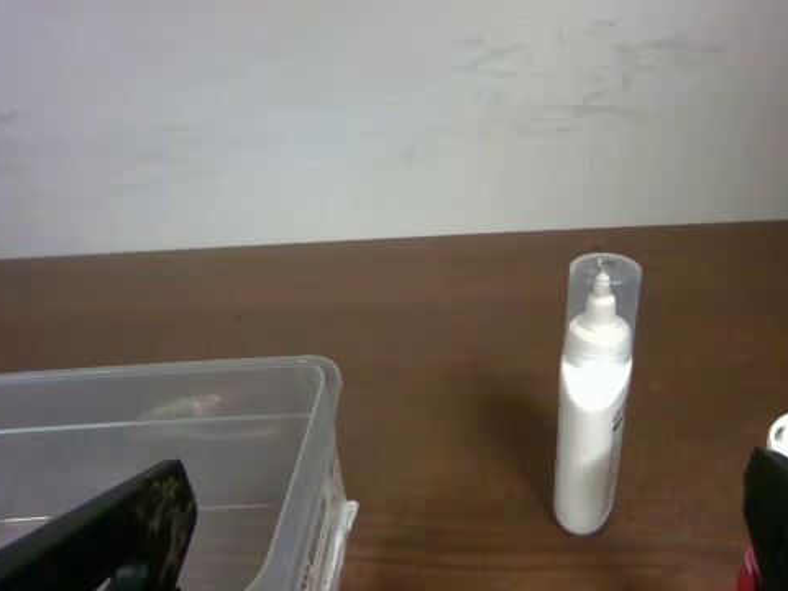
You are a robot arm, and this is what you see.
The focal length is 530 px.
| gripper tip distance to the white spray bottle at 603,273 | 14.7 cm. |
| fingertips to the white cap at 600,330 along approach axis | 11.6 cm. |
| side offset from the fingertips to the white cap at 600,330 | Right 6.1 cm. |
